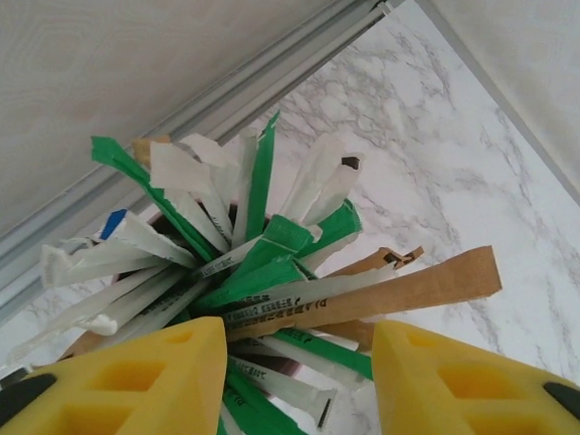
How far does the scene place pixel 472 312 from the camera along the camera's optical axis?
42.2 centimetres

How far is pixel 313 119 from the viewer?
1.314 feet

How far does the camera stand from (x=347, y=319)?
13.8cm

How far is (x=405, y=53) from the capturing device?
17.68 inches

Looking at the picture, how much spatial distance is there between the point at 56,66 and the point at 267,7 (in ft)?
0.68

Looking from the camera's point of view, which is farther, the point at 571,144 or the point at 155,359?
the point at 571,144

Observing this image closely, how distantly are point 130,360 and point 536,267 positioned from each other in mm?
504

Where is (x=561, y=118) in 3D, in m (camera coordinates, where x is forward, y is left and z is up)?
(0.467, -0.330, 0.121)

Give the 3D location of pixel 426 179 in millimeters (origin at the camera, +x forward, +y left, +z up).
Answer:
(431, -151, 42)

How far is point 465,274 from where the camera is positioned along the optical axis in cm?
11.6

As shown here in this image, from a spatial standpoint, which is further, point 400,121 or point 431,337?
point 400,121

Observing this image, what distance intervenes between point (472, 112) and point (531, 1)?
0.12 m

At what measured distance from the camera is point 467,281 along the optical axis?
11.5 centimetres

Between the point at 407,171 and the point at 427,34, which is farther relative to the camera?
the point at 427,34

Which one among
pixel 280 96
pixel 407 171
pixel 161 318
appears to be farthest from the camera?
pixel 407 171

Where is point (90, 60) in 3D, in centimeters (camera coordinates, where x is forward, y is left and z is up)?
(21.7, 11.0, 8.6)

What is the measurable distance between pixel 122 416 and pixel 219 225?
0.426ft

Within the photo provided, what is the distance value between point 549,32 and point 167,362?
513 millimetres

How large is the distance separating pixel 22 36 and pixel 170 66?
0.14 meters

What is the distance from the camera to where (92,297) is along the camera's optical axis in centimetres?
15.4

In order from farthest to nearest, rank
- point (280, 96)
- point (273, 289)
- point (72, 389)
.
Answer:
point (280, 96) > point (273, 289) > point (72, 389)

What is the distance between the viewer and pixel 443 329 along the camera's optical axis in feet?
1.34

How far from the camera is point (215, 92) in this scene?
16.22 inches
